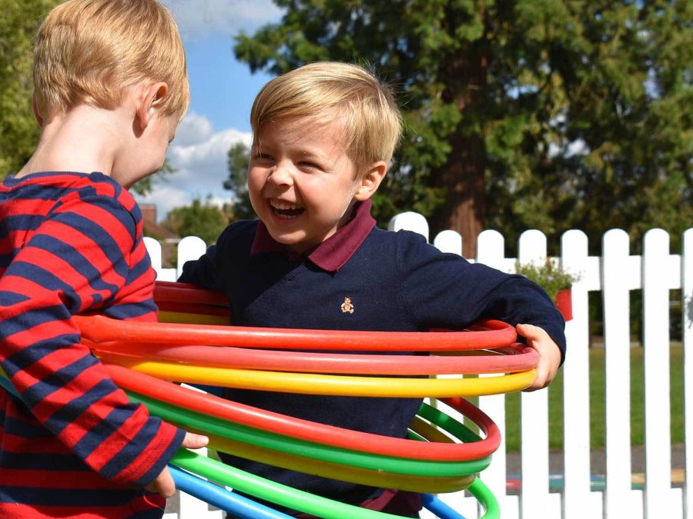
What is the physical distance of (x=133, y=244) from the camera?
1.92 m

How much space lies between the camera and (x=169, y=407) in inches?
76.1

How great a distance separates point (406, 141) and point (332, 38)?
3314mm

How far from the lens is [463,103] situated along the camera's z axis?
755 inches

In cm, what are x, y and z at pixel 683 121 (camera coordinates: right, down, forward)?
(808, -333, 2169)

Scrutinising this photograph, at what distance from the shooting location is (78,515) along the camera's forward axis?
188 cm

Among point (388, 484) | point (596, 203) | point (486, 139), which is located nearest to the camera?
point (388, 484)

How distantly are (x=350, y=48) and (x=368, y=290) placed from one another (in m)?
17.7

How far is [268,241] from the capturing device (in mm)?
2581

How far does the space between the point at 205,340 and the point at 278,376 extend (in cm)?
18

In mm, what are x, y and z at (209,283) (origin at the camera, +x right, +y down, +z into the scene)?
(-432, 75, 2822)

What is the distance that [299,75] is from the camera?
8.05ft

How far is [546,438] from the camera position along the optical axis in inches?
225

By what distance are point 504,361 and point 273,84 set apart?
0.99 metres

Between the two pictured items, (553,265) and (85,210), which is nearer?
(85,210)

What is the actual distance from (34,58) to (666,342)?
193 inches

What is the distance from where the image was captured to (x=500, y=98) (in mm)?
19681

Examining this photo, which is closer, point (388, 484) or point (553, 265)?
point (388, 484)

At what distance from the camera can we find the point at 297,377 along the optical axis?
1980 mm

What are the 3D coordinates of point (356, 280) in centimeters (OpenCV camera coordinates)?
(3, 6, 249)

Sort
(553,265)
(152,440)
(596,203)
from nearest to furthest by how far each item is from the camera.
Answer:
(152,440)
(553,265)
(596,203)

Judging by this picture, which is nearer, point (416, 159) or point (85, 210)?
point (85, 210)

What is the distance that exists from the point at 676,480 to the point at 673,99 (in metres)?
15.2
